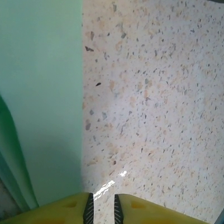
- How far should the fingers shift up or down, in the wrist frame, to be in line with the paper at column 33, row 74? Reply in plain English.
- 5.5 cm up relative to the gripper axis.
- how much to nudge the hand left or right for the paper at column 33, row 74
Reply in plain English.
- Approximately 2.3 cm left.
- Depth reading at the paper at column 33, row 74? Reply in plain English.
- Looks like 7.0 cm.
